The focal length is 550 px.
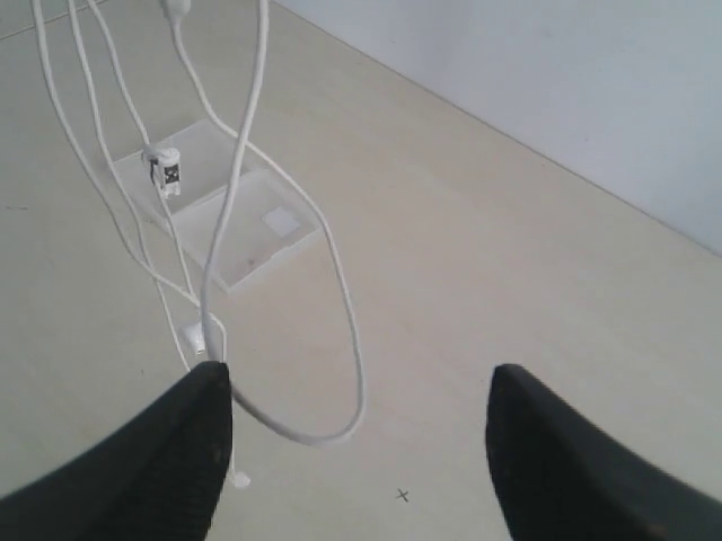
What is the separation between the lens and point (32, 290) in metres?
0.459

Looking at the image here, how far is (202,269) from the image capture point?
0.484m

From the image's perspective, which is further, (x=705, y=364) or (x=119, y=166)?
(x=119, y=166)

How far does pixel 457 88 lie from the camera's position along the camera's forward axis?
63.3 centimetres

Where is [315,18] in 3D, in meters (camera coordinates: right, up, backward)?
(-0.057, 0.299, -0.727)

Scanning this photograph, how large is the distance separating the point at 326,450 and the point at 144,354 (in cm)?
15.9

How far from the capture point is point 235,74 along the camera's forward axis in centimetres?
65.7

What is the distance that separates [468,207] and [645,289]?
0.175 m

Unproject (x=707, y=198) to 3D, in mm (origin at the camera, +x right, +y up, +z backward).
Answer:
(316, 45, -510)

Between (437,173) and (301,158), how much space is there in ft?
0.466

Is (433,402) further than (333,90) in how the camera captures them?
No

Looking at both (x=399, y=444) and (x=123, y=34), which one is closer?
(x=399, y=444)

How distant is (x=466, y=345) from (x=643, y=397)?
0.462ft

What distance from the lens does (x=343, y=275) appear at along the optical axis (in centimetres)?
49.0

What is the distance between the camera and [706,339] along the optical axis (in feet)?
1.567

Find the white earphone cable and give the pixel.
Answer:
(245,142)

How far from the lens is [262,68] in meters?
0.654

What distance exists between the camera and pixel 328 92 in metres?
0.651
